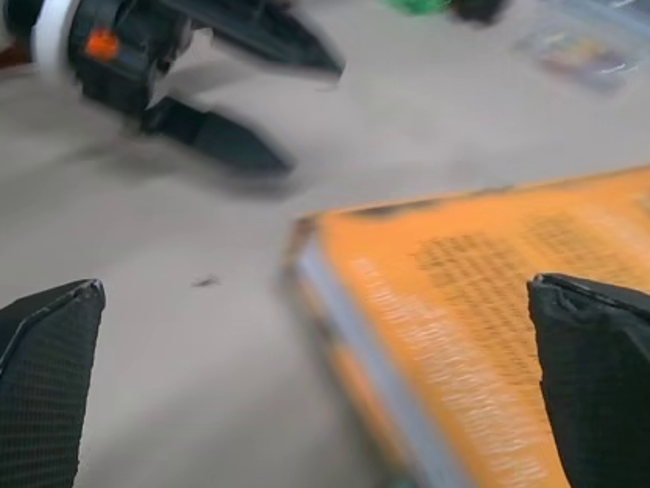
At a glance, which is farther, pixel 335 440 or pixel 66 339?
pixel 335 440

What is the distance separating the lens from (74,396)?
8.5 centimetres

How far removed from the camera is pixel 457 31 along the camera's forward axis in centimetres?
56.6

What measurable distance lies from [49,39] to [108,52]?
0.026 metres

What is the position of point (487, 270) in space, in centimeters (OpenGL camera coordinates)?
(6.6, -1.1, -26.1)

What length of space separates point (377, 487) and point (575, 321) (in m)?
0.173

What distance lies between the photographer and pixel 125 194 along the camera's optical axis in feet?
1.019

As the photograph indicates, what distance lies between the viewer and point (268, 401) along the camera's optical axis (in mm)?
253

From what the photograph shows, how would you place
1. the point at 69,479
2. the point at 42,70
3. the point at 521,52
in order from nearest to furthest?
the point at 69,479 → the point at 42,70 → the point at 521,52

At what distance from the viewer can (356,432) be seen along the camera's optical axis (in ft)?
0.838

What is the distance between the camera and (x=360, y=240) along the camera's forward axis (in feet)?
0.828

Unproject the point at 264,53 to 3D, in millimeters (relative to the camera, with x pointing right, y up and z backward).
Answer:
(-27, 82, -263)

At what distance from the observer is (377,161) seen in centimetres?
39.1

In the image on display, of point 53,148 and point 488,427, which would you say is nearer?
point 488,427

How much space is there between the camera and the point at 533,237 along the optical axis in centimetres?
28.7

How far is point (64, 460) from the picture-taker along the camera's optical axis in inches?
3.13

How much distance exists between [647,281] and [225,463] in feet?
0.650

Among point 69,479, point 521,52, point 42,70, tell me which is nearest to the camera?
point 69,479

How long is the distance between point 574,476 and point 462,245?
0.182 meters

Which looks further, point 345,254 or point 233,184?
point 233,184

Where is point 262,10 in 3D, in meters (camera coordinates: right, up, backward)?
(-0.027, 0.101, -0.262)

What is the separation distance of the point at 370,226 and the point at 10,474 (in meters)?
0.206

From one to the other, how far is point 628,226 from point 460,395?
0.157 meters
